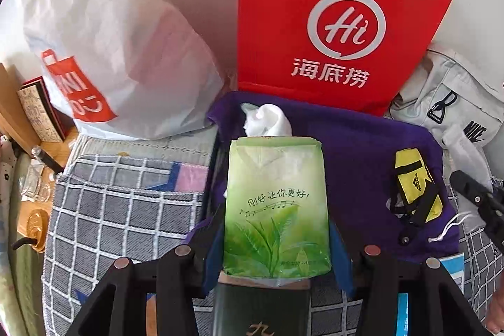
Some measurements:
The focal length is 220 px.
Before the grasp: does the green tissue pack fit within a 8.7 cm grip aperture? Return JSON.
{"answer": true}
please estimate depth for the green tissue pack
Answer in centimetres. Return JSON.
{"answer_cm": 9.9}
